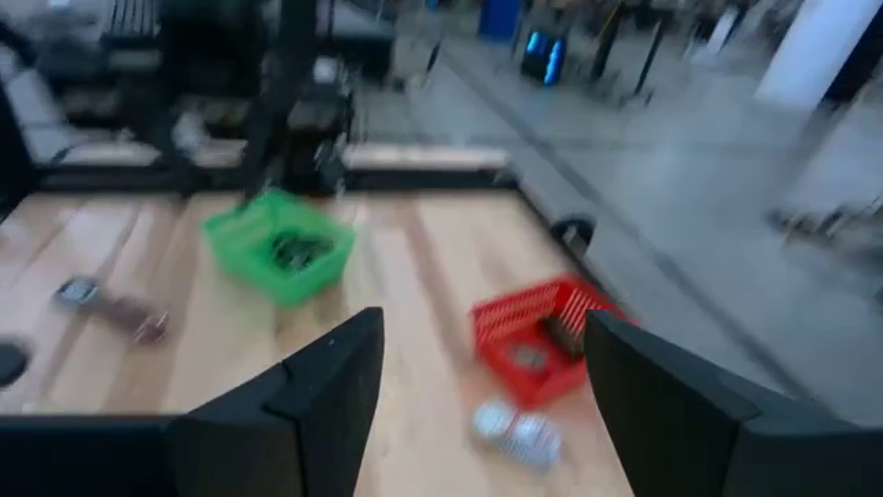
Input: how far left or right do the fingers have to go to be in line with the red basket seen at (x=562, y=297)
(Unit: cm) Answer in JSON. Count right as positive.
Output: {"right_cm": 13.3}
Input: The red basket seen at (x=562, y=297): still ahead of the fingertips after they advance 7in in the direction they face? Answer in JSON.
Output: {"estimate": true}
